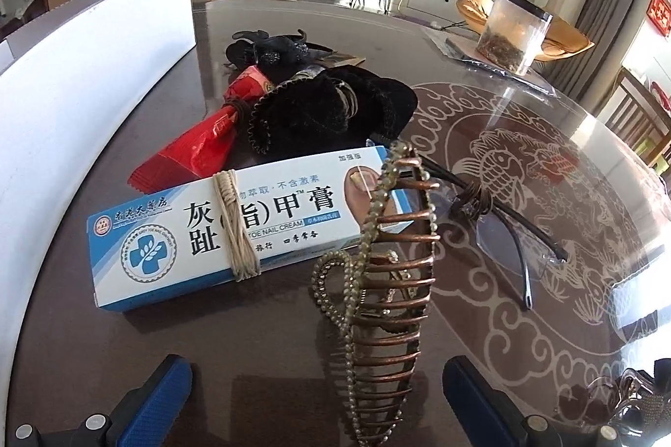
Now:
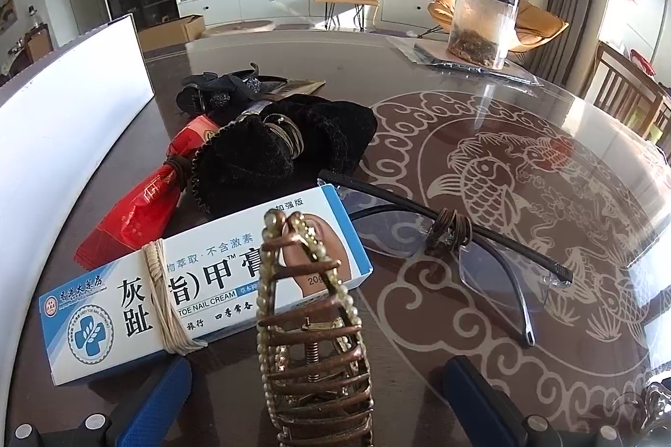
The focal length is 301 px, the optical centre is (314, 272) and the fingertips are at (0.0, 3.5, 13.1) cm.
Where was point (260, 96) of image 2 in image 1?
[312, 61]
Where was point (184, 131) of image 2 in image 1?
[244, 78]
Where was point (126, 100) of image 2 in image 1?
[173, 43]
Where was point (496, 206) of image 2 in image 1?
[508, 192]
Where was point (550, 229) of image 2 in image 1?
[550, 220]
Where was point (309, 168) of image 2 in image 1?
[357, 130]
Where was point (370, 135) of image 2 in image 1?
[412, 111]
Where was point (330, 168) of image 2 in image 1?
[379, 133]
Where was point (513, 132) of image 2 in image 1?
[528, 133]
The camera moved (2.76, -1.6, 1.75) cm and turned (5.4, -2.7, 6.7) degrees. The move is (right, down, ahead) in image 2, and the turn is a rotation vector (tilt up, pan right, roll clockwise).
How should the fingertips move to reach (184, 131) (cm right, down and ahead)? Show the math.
Same point in image 1: (244, 78)
Lens distortion: too large to triangulate
Estimated depth ~ 15.2 cm
Right of the camera ~ -7.7 cm
Down from the camera ~ -8.3 cm
From the fingertips = (right, down, depth) - fingertips = (-7.7, -8.3, 15.2) - (0.0, 3.5, 13.1) = (-7.7, -11.8, 2.1) cm
Between the fingers? no
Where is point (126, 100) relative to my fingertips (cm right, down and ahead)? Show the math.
Same point in image 1: (173, 43)
Lens distortion: too large to triangulate
Estimated depth ~ 20.5 cm
Right of the camera ~ -17.3 cm
Down from the camera ~ -15.9 cm
From the fingertips = (right, down, depth) - fingertips = (-17.3, -15.9, 20.5) - (0.0, 3.5, 13.1) = (-17.3, -19.4, 7.4) cm
Between the fingers? no
